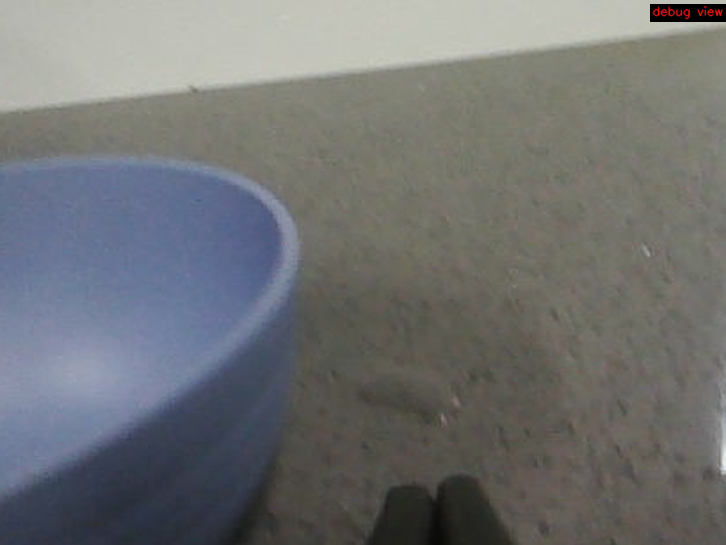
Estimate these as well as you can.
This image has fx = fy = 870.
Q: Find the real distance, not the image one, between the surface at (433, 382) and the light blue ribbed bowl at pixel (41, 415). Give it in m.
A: 0.106 m
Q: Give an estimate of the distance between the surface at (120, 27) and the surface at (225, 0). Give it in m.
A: 0.065 m
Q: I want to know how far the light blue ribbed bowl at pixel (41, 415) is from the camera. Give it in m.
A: 0.243 m
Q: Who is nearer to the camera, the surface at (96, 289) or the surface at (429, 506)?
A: The surface at (429, 506)
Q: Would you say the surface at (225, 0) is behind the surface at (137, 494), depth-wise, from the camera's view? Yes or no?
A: Yes
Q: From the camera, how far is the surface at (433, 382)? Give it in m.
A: 0.247 m
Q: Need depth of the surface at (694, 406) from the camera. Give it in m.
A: 0.221 m
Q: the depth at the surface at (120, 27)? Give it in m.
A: 0.548 m
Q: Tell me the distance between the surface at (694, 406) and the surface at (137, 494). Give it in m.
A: 0.151 m
